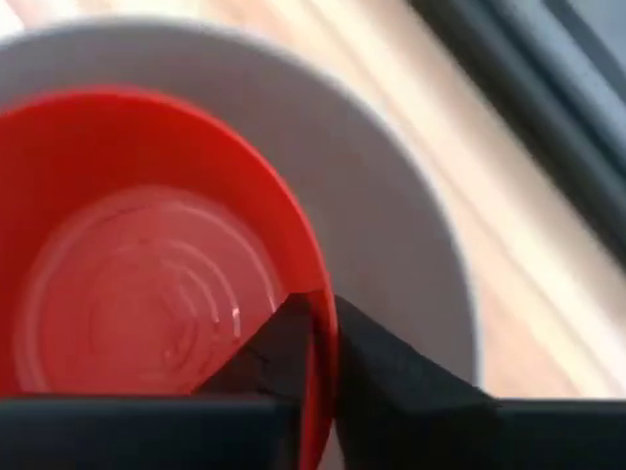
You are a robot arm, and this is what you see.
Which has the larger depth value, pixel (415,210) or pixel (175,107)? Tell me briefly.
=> Pixel (415,210), by depth.
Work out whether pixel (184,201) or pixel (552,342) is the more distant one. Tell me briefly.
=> The more distant is pixel (552,342).
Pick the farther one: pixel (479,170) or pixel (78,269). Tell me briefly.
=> Pixel (479,170) is farther.
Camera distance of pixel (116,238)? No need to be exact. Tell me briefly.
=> Pixel (116,238) sits about 12cm away.
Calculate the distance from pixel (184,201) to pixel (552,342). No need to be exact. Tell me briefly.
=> approx 15cm
